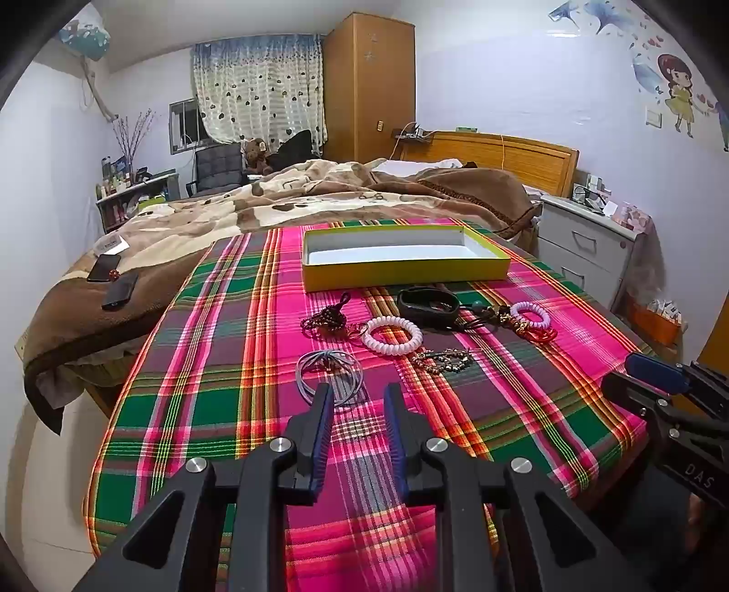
(1) Which one's further back, the counter at column 191, row 410 or the yellow box at column 405, row 268?
Solution: In this photo, of the counter at column 191, row 410 and the yellow box at column 405, row 268, the more distant one is the yellow box.
(2) Compute the depth of the point at column 306, row 345 in camera coordinates. Use centimeters.
Solution: The estimated depth of the point at column 306, row 345 from the camera is 24.8 centimeters.
(3) Tell me how far it is between the yellow box at column 405, row 268 and the counter at column 191, row 410. Use centimeters.
Solution: The distance separating the yellow box at column 405, row 268 and the counter at column 191, row 410 is roughly 27.2 centimeters.
(4) Let me know how far beyond the point at column 202, row 227 the point at column 325, row 201 sits along the viewing direction. Use centimeters.
Solution: Compared with the point at column 202, row 227, the point at column 325, row 201 is farther from the lens by 30.7 centimeters.
